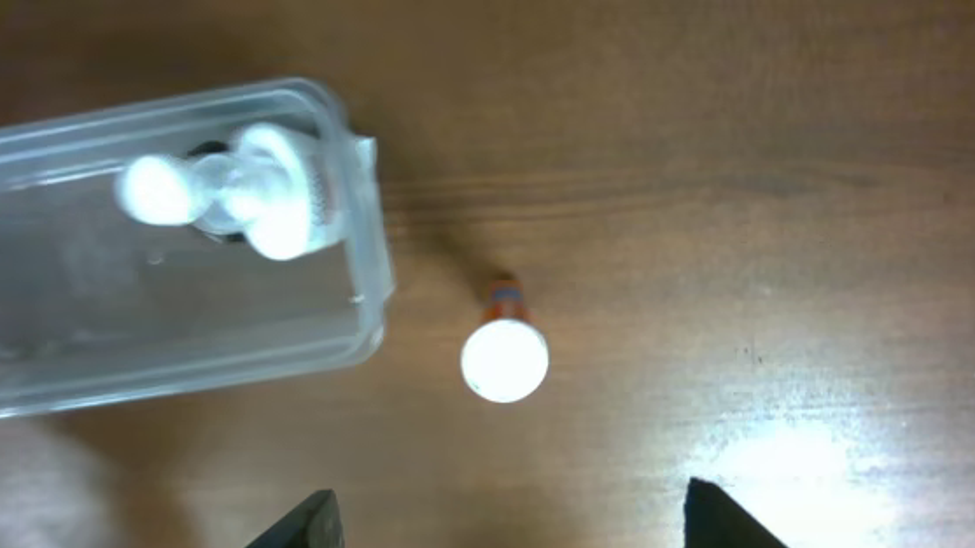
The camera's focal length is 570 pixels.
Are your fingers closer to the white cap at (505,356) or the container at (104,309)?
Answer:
The white cap.
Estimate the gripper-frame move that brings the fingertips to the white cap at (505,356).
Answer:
0.005 m right; 0.041 m down; 0.132 m forward.
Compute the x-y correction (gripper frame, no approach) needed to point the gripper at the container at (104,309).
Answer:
0.259 m left; 0.082 m down.
